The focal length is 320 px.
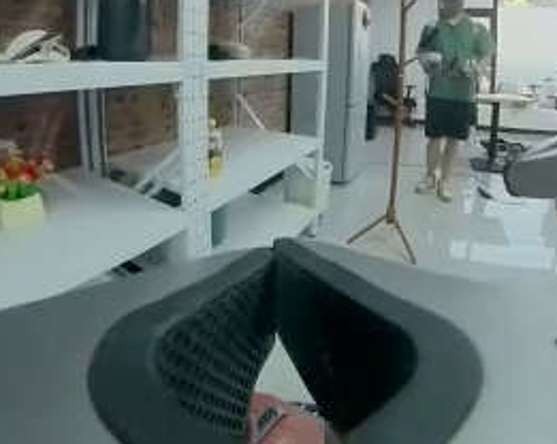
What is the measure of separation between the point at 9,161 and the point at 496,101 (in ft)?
11.520

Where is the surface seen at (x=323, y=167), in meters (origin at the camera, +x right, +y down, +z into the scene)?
(0.271, -0.317, 1.933)

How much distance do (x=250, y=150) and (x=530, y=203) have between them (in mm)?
2261

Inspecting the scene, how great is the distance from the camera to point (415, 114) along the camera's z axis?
187.38 inches

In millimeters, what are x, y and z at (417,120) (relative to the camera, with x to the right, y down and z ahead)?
(2254, -1502, 4782)

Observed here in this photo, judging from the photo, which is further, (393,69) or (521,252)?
(393,69)

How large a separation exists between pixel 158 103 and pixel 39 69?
3.620 ft

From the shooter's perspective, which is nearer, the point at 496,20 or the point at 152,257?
the point at 152,257

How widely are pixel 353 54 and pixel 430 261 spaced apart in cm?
153.9

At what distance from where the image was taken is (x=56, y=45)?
525 millimetres

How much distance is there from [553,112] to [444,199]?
3612mm

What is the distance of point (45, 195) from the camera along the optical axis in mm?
923

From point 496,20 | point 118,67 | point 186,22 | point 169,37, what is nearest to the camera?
point 118,67

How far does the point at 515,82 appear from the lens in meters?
4.136

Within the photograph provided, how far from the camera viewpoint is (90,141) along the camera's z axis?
3.781 ft

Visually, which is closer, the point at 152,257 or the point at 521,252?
the point at 152,257

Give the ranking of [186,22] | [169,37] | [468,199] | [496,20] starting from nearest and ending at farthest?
[186,22] < [169,37] < [468,199] < [496,20]

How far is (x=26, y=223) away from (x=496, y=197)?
293.5 centimetres

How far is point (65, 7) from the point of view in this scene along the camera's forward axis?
88.6cm

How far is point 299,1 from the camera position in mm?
2350

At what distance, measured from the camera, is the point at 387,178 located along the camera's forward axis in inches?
111.31

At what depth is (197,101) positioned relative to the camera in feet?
2.718

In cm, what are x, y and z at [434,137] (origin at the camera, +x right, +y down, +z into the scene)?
(123.3, -59.4, 235.1)
